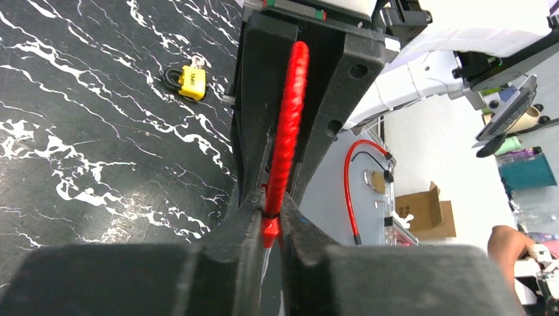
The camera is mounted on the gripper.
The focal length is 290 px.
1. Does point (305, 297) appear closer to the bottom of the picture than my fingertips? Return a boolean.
True.
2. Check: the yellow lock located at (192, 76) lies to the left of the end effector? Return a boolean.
True
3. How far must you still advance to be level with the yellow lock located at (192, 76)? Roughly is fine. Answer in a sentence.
The forward distance from the fingertips along the approach axis to the yellow lock located at (192, 76) is 31 centimeters.
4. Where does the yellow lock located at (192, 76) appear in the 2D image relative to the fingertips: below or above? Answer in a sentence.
In the 2D image, the yellow lock located at (192, 76) is above the fingertips.
